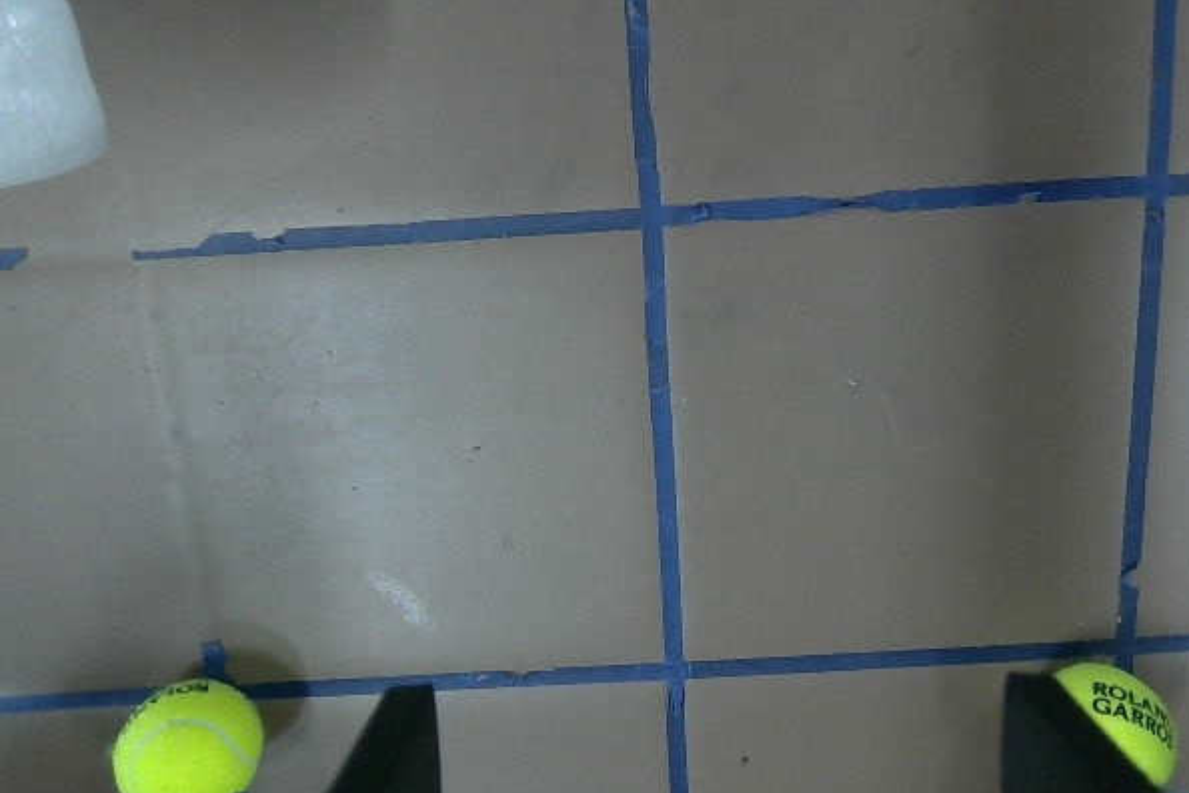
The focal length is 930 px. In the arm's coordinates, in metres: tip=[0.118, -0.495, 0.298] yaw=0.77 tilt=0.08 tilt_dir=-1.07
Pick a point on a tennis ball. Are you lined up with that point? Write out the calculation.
Tennis ball: pixel (189, 747)
Going straight down, the gripper lands at: (683, 384)
Offset right in the image ≈ -0.239 m
Offset up in the image ≈ -0.164 m
Image right, in the arm's axes = (cos(yaw), sin(yaw)) = (cos(0.77), sin(0.77)) = (0.718, 0.696)
Image up, in the arm's axes = (-sin(yaw), cos(yaw)) = (-0.696, 0.718)
Move = offset right · image right + offset up · image up = -0.239 · (0.718, 0.696) + (-0.164) · (-0.696, 0.718) = (-0.057, -0.284) m
Goal = tip + move = (0.118, -0.495) + (-0.057, -0.284) = (0.061, -0.779) m
Distance to move = √((-0.057)² + (-0.284)²) = 0.290 m
Lined up (within 0.02 m)? 0.290 ≥ 0.02, so no
